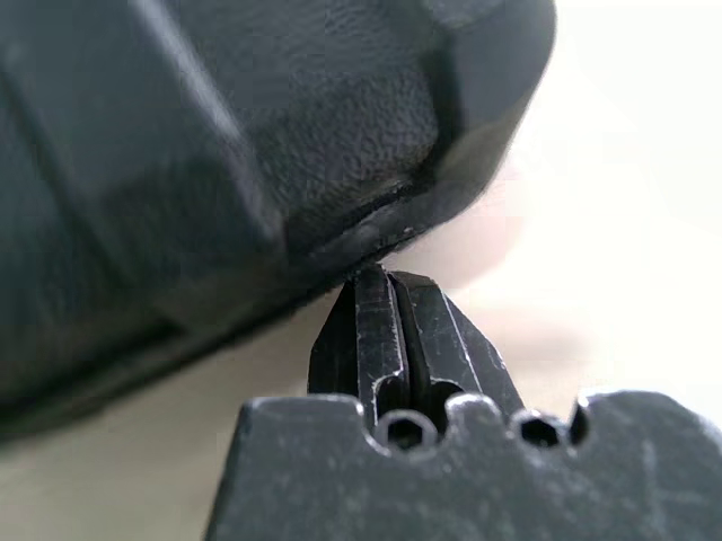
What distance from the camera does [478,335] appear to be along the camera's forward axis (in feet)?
0.23

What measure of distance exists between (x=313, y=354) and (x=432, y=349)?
0.71 inches

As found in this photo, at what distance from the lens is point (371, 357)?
0.213ft

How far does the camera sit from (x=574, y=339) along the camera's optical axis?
100 millimetres

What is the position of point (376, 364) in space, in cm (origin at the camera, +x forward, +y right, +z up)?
(6.4, 0.3, -1.4)

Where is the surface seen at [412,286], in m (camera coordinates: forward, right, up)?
(0.079, 0.010, -0.003)

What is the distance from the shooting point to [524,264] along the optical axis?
0.10 meters

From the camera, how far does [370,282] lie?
78 millimetres

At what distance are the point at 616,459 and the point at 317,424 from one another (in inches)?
1.34

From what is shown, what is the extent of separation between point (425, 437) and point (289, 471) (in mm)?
19

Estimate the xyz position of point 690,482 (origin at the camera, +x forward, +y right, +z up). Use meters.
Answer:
(0.047, 0.036, -0.023)

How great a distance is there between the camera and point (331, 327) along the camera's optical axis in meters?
0.07

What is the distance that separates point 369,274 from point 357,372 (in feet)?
0.07

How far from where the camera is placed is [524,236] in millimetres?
102

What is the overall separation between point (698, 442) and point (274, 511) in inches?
1.88

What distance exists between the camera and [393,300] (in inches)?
2.98

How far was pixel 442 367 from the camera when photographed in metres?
0.06
